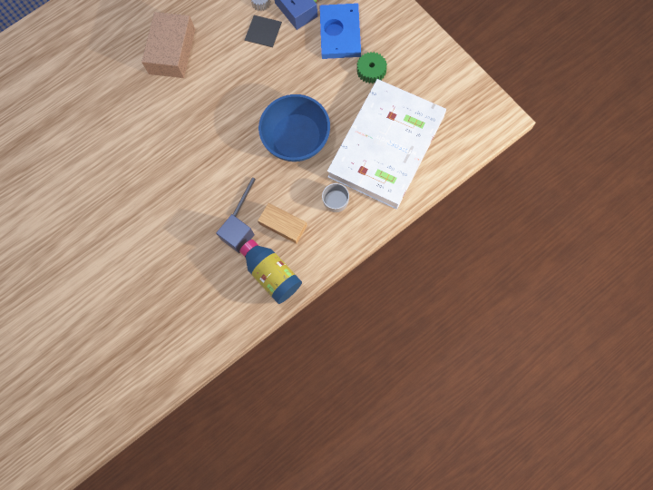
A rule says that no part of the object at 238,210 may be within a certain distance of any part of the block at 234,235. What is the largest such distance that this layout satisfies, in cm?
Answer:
0.7
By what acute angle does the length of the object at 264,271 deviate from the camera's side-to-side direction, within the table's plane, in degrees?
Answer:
47
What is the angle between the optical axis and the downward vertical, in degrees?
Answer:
15
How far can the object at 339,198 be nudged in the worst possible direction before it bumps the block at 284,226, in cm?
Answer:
4.2
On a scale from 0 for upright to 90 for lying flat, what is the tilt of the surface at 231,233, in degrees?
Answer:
90
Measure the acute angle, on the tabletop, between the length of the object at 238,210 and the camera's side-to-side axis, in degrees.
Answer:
65
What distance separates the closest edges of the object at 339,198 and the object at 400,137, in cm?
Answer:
1.1
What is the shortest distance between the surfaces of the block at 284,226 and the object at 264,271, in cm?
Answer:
3.3
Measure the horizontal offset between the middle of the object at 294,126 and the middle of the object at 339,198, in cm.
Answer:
14.2
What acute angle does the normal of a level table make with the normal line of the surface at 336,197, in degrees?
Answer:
0
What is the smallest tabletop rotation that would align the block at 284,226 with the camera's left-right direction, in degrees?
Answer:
29
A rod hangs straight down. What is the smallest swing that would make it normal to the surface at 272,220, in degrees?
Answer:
0
